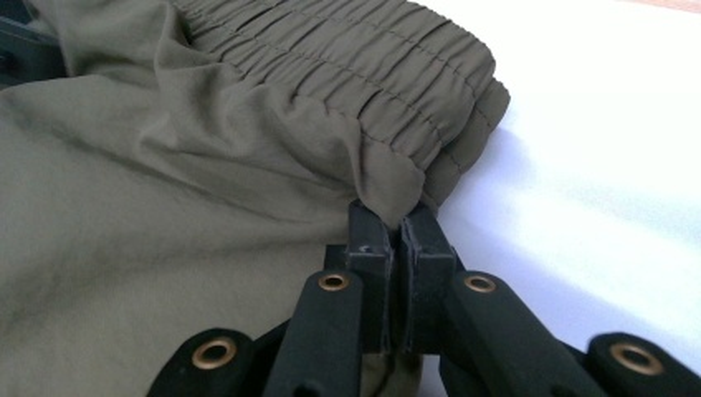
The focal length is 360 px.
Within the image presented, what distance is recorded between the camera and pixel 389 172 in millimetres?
89

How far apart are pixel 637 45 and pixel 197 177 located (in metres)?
0.19

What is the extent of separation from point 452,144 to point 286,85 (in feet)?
0.17

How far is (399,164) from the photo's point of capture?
8.8 cm

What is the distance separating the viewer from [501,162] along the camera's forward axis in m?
0.14

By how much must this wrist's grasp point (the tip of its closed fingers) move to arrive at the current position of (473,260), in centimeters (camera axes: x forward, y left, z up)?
(1.1, -3.4, -1.5)

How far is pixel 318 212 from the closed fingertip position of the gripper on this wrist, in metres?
0.02

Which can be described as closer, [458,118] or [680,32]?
[458,118]

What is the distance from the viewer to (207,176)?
12.9cm

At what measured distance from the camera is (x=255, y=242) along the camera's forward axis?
0.12 meters

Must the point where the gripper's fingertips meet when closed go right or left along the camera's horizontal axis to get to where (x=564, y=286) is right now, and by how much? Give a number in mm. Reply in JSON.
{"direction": "right", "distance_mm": 60}

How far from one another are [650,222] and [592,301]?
0.114 feet

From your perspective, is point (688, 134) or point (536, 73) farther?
point (536, 73)

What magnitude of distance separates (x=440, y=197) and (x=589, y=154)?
0.225 feet

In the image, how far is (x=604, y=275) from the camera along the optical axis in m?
0.11

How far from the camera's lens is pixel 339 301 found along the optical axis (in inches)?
2.48

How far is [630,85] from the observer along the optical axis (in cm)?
14.2

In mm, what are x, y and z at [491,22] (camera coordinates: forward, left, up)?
(171, -68, 84)

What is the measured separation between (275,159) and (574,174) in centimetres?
10.7

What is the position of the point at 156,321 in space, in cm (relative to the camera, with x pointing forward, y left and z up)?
(10.7, 5.8, -3.7)

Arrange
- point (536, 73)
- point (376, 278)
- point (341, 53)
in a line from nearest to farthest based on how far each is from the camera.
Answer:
point (376, 278), point (341, 53), point (536, 73)

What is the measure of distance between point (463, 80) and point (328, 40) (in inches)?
1.60

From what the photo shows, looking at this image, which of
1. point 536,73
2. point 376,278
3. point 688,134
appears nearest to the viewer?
point 376,278

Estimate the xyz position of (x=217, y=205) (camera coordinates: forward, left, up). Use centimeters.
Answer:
(12.9, 4.8, -0.3)

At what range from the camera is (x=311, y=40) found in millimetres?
108

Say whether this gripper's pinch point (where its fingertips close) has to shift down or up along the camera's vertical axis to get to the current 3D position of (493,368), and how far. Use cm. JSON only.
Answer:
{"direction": "down", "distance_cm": 1.9}

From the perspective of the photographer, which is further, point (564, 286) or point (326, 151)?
point (564, 286)
